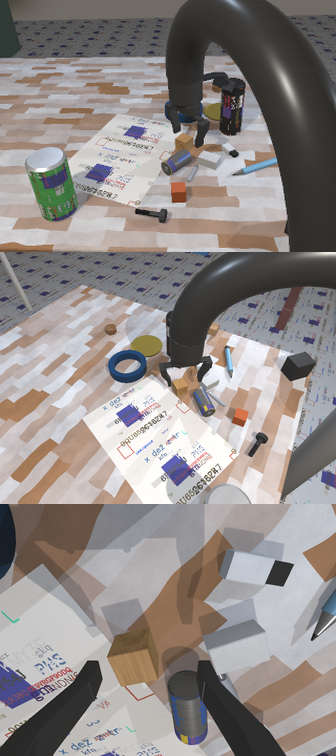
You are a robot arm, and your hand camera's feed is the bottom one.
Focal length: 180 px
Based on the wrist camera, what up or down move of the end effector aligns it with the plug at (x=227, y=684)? Down: 1.6 inches.
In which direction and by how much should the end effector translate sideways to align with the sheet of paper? Left: 3.7 inches.
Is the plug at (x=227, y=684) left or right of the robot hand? Right.
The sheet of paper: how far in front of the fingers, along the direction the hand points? 1.2 inches.
